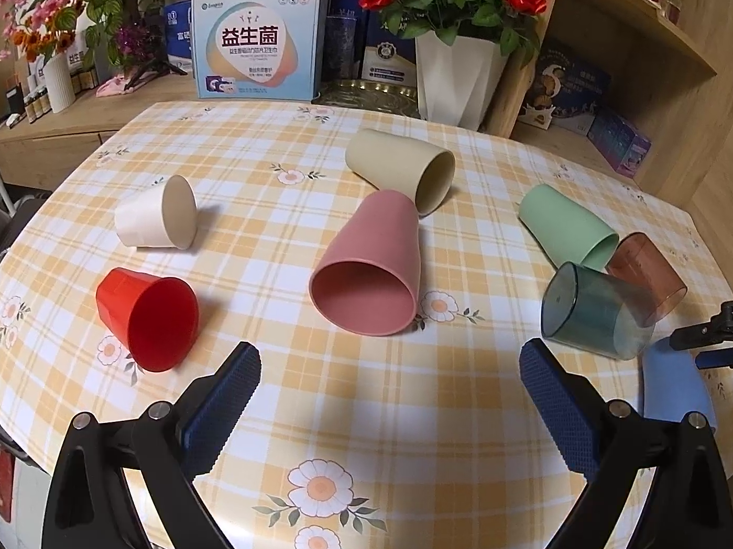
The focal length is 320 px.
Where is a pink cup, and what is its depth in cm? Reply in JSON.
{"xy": [365, 281], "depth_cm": 24.6}
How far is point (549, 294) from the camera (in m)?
0.260
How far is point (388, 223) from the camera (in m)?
0.224
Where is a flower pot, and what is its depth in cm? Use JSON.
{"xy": [458, 78], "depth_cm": 45.7}
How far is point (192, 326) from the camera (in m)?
0.195
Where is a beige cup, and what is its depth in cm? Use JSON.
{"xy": [415, 167], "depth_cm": 28.5}
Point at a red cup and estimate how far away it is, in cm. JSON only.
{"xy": [150, 312], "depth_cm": 15.9}
